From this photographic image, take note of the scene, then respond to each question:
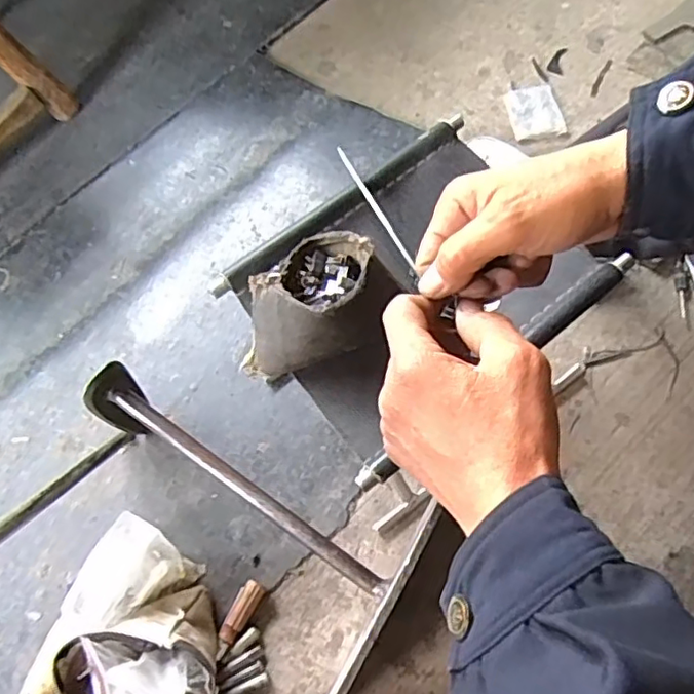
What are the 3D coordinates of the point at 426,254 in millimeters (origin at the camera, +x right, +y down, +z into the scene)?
(46, -54, 368)

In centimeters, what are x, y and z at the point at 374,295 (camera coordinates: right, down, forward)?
(2.1, -4.0, 48.8)

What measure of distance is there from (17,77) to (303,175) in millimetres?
416

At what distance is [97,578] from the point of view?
613 millimetres

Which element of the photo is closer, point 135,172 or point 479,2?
point 135,172

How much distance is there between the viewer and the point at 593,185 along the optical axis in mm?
319

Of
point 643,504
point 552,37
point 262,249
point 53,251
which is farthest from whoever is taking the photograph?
point 552,37

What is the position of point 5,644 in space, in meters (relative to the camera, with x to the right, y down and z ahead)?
(-0.354, 0.308, 0.659)

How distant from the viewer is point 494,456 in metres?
0.297

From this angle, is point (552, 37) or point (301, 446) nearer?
point (301, 446)

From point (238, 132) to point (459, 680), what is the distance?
33.28 inches

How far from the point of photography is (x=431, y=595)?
630mm

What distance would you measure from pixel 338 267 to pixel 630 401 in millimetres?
402

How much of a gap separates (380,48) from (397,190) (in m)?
0.510

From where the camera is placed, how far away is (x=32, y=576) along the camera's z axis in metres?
0.689

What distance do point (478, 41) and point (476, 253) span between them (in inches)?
32.03

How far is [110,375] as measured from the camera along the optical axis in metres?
0.641

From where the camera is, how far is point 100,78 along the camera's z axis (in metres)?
0.999

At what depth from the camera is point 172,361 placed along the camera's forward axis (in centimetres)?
79.1

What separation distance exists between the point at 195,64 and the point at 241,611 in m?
0.799

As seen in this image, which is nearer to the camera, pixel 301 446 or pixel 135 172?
pixel 301 446

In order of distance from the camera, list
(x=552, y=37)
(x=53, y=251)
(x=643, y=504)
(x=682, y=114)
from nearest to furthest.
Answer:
1. (x=682, y=114)
2. (x=643, y=504)
3. (x=53, y=251)
4. (x=552, y=37)

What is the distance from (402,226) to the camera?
607 millimetres
